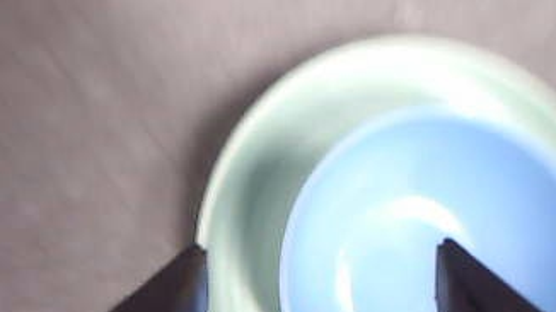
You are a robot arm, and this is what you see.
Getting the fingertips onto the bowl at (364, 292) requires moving 1.6 centimeters right, 13.4 centimeters down and 17.8 centimeters forward.
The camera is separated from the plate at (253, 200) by 33.1 centimeters.
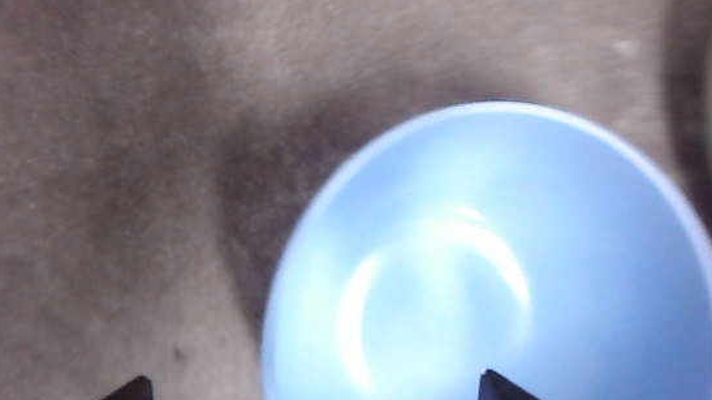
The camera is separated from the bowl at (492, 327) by 20.4 centimeters.
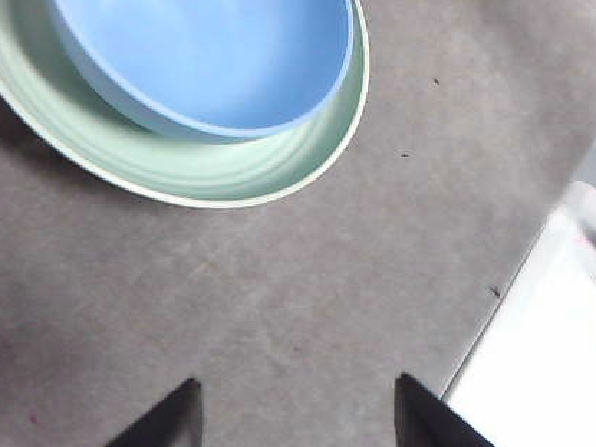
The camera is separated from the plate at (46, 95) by 31.6 centimeters.
